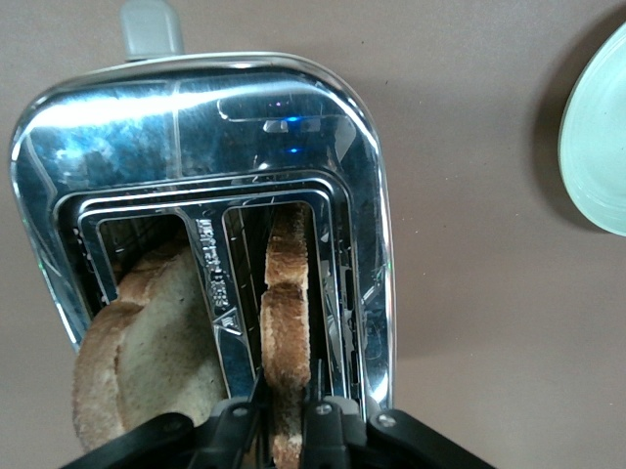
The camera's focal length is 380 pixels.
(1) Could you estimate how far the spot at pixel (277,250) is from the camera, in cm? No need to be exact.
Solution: 15 centimetres
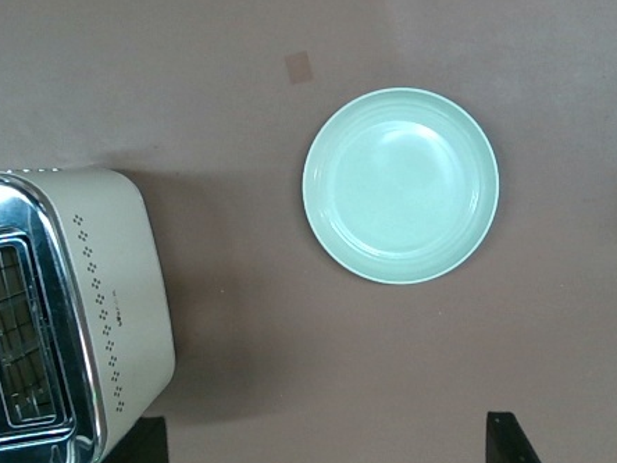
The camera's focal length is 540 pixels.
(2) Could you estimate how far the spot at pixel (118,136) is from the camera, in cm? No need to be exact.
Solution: 59 centimetres
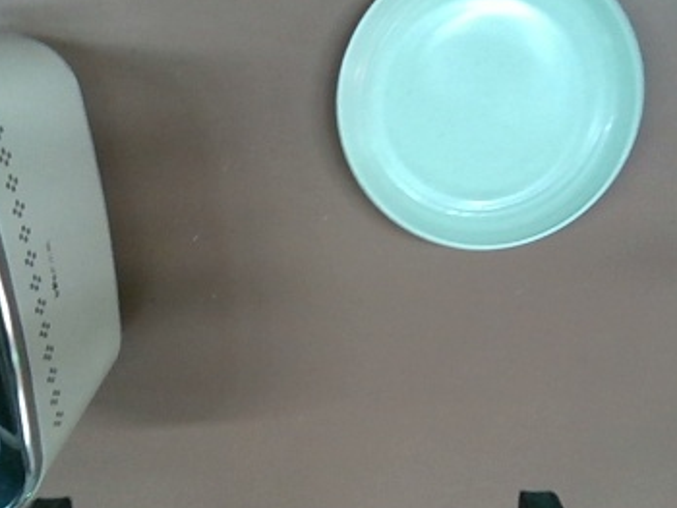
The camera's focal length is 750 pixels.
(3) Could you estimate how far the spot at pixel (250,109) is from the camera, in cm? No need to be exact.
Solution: 50 centimetres
